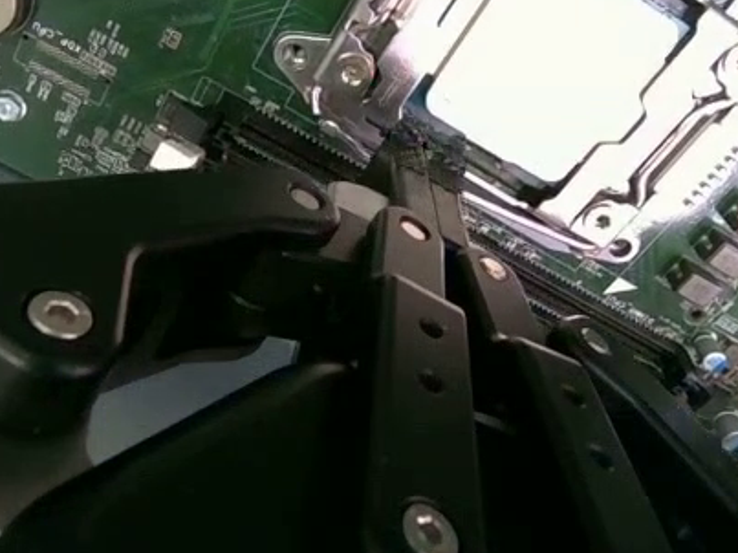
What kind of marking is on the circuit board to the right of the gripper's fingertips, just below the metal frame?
There is a small solid white triangle printed on the green board.
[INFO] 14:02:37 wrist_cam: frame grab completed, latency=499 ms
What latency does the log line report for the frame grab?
The log line reports a latency of 499 ms.
Depth estimate for the pale silver-grey square cpu @ <570, 55>, please. (Unit: mm) No need to be exact.
Approx. 150 mm
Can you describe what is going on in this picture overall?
A black, multi-jointed robotic gripper or hand reaches over a green circuit board. Beyond its fingertips is a processor socket area with a bright, shiny square surface surrounded by a metal frame. Long dark slots and small electronic parts are also visible on the board.
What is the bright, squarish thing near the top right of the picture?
It looks like a CPU sitting in its socket, with its pale metal top reflecting the light.
